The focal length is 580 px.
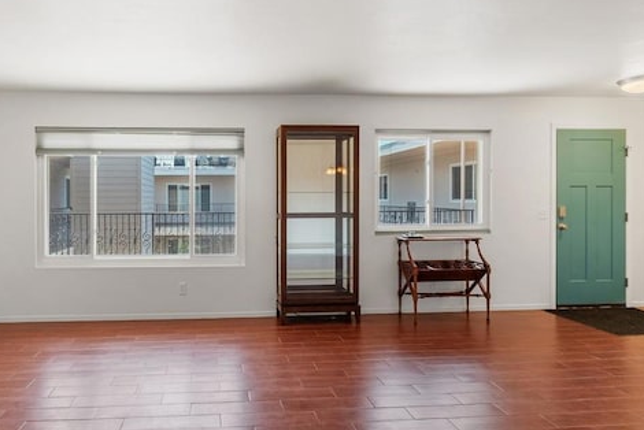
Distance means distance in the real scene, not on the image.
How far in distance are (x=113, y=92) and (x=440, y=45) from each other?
3.19 m

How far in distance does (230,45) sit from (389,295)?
124 inches

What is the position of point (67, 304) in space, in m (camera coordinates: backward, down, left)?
(-5.51, 0.89, 2.51)

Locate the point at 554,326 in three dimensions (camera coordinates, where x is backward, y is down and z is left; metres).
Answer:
(-5.49, 1.04, -2.14)

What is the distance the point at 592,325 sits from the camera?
219 inches

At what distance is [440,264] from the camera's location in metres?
6.04

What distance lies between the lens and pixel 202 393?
11.2ft

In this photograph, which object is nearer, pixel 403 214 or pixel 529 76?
pixel 529 76

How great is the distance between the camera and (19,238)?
5407 millimetres

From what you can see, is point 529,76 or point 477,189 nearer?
point 529,76

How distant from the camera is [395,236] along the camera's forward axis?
6.06 metres

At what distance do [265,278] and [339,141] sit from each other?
61.4 inches

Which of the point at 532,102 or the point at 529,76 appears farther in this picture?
the point at 532,102

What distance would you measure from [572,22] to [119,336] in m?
4.17

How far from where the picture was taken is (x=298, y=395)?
3.42 meters

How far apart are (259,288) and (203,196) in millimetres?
1121

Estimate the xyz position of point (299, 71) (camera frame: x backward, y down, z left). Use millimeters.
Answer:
(-4912, -1210, 197)

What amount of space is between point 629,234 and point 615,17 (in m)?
3.50

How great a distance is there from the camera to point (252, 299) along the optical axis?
5817 millimetres

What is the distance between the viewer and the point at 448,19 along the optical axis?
11.9 feet

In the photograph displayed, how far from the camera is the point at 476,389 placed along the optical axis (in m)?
3.60
